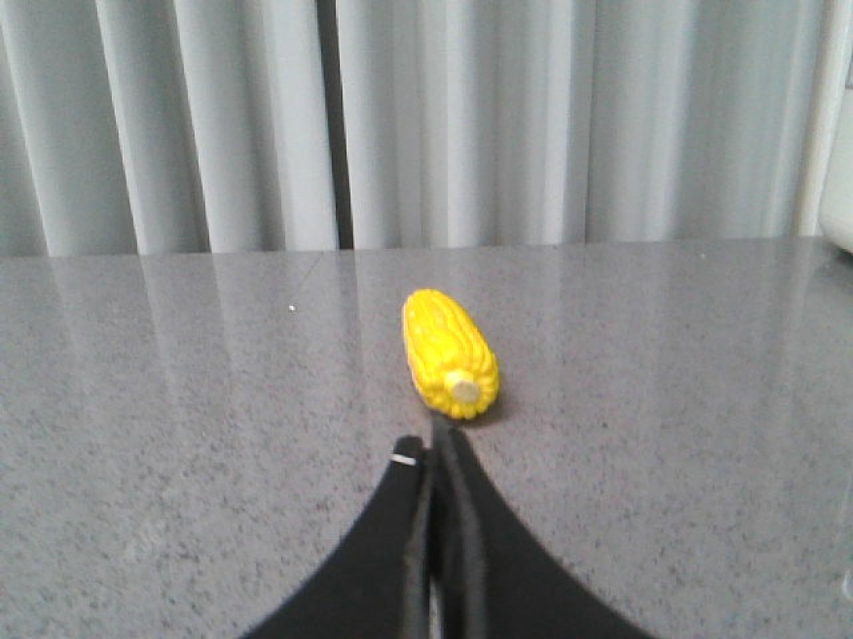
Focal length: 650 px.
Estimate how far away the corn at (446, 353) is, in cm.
39.5
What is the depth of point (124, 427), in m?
0.39
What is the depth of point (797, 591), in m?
0.26
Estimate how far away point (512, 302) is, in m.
0.58
